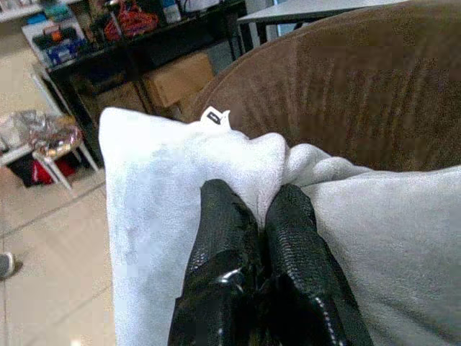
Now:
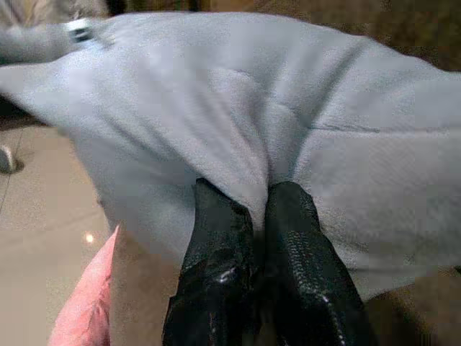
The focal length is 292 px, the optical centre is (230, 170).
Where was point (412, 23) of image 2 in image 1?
[320, 75]
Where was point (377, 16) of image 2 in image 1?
[299, 75]
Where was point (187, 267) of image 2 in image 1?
on the gripper
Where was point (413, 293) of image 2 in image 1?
hidden
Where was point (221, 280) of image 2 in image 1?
on the gripper
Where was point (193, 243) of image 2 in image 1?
on the gripper
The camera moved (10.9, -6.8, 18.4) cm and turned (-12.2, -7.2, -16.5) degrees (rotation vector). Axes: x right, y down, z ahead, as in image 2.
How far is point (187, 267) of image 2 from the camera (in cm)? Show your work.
In image 1: it moves with the camera, so can't triangulate
Depth ≈ 6.3 cm
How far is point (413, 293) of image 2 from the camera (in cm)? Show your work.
In image 1: hidden, so can't triangulate
Depth ≈ 39.3 cm
